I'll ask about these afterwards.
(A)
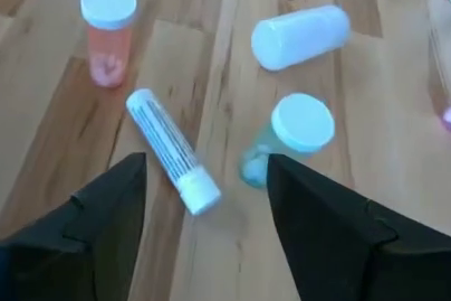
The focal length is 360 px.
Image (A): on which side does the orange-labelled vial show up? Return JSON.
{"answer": "left"}
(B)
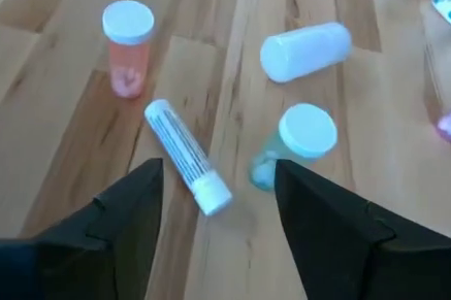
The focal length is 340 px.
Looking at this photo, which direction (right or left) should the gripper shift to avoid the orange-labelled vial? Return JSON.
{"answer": "right"}
